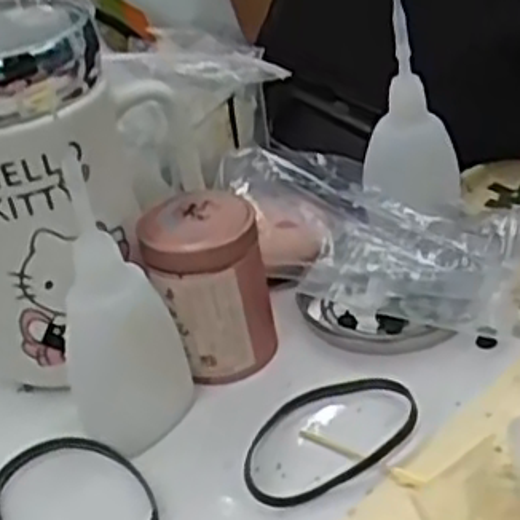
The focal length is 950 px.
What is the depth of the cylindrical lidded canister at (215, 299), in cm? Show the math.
Endpoints: (193, 191), (227, 383)
Real size: about 7.8 cm
Apparent size = sqrt((227 - 193)^2 + (383 - 191)^2) = 195 px
Depth = focal length * real size / apparent size = 950 * 7.8 / 195 = 38.0 cm
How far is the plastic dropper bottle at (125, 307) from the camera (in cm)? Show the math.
Endpoints: (66, 154), (154, 444)
Real size: about 10.8 cm
Apparent size = sqrt((154 - 66)^2 + (444 - 154)^2) = 303 px
Depth = focal length * real size / apparent size = 950 * 10.8 / 303 = 33.9 cm
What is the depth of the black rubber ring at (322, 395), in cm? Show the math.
Endpoints: (244, 480), (411, 393)
Real size: about 6.9 cm
Apparent size = sqrt((411 - 244)^2 + (480 - 393)^2) = 188 px
Depth = focal length * real size / apparent size = 950 * 6.9 / 188 = 34.9 cm
